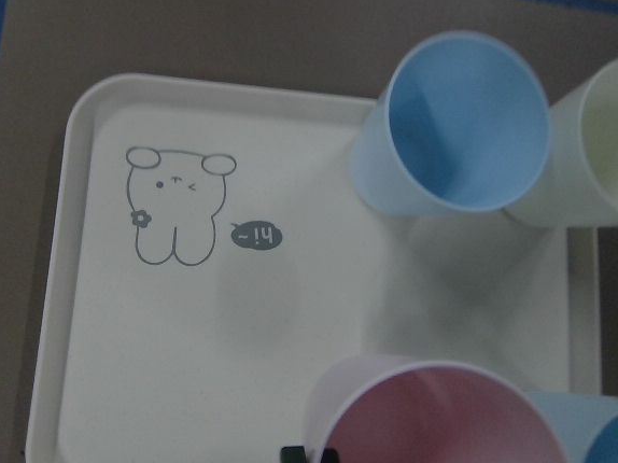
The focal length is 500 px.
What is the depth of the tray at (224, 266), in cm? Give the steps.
True size ~ 30.3 cm
Edges: (50, 268), (567, 268)
Size in pixels = 567 - 50 = 517 px
Depth = focal length * true size / size in pixels = 500 * 30.3 / 517 = 29.3 cm
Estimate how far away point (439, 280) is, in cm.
29.9
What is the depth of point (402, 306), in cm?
29.3
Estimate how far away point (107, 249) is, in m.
0.269
